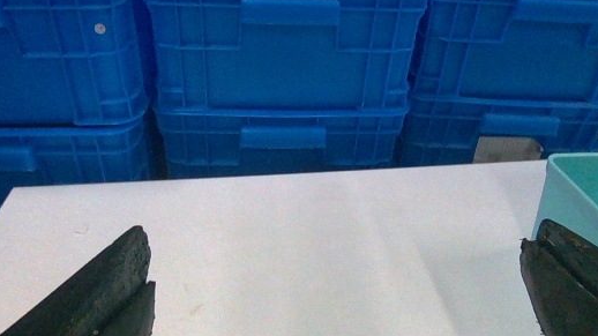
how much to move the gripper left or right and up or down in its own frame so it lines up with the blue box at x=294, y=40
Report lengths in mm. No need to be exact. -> Left: 13 millimeters / down: 111 millimeters
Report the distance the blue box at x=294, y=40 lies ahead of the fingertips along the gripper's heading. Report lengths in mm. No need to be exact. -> 419 millimeters
